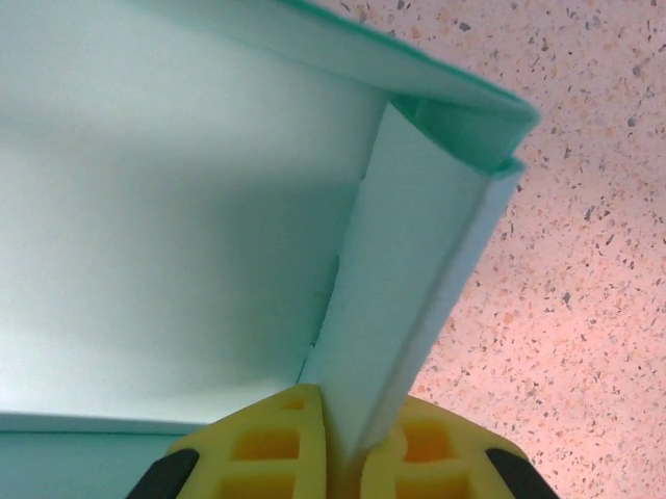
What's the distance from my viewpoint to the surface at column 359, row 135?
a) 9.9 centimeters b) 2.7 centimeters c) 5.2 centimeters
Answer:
a
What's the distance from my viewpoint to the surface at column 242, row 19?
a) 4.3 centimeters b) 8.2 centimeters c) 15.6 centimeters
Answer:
b
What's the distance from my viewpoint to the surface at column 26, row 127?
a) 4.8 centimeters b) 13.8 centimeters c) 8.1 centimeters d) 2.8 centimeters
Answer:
c
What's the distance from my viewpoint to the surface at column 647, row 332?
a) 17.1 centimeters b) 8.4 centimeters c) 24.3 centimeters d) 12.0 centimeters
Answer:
a
